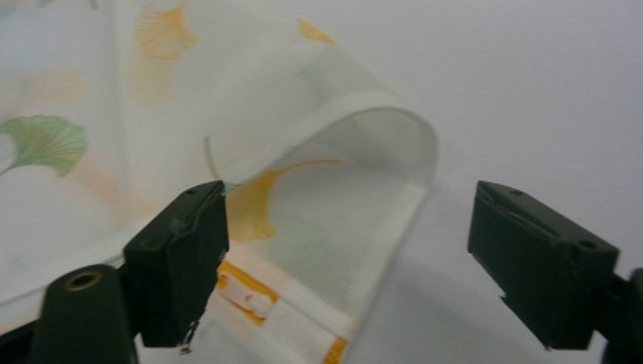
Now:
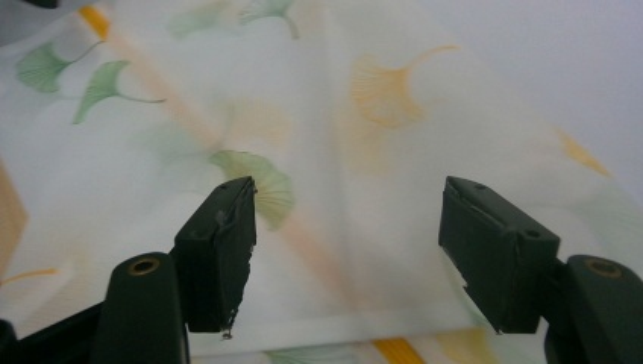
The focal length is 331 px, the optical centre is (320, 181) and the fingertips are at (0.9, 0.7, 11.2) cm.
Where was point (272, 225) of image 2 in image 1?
[62, 171]
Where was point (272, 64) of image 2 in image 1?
[69, 35]
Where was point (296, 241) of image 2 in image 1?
[87, 180]
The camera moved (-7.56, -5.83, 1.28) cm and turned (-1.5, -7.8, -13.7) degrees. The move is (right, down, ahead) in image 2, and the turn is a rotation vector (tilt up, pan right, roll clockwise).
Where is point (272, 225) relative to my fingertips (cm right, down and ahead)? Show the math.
Match in image 1: (62, 171)
Lens distortion: small
Corrected for the turn = (62, 171) rotated by (1.5, 7.8, 13.7) degrees = (136, 113)
Shift in x = 136 - 272 = -136 px
Pixels from centre = 136 - 320 = -184 px
Depth = (focal length * move right - pixels from centre * move ahead) / shift = (331 * (-7.56) - (-184) * 1.28) / (-136) = (-2502.36 - (-235.52)) / (-136) = -2266.84 / (-136) = 16.7 cm
Right of the camera = (x - centre x) * depth / focal length = (272 - 320) * 16.7 / 331 = -2.4 cm
Down from the camera = (y - centre y) * depth / focal length = (225 - 181) * 16.7 / 331 = 2.2 cm
Offset = (right, down, depth) - fingertips = (-2.4, 2.2, 16.7) - (0.9, 0.7, 11.2) = (-3.3, 1.5, 5.5) cm
If I closed now, would that point be between the fingertips? no
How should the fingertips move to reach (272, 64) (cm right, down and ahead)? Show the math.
Match in image 1: (69, 35)
Lens distortion: small
Corrected for the turn = (69, 35) rotated by (1.5, 7.8, 13.7) degrees = (169, -10)
Shift in x = 169 - 272 = -103 px
Pixels from centre = 169 - 320 = -151 px
Depth = (focal length * move right - pixels from centre * move ahead) / shift = (331 * (-7.56) - (-151) * 1.28) / (-103) = (-2502.36 - (-193.28)) / (-103) = -2309.08 / (-103) = 22.4 cm
Right of the camera = (x - centre x) * depth / focal length = (272 - 320) * 22.4 / 331 = -3.2 cm
Down from the camera = (y - centre y) * depth / focal length = (64 - 181) * 22.4 / 331 = -7.9 cm
Offset = (right, down, depth) - fingertips = (-3.2, -7.9, 22.4) - (0.9, 0.7, 11.2) = (-4.1, -8.6, 11.2) cm
If I closed now, would that point be between the fingertips? no
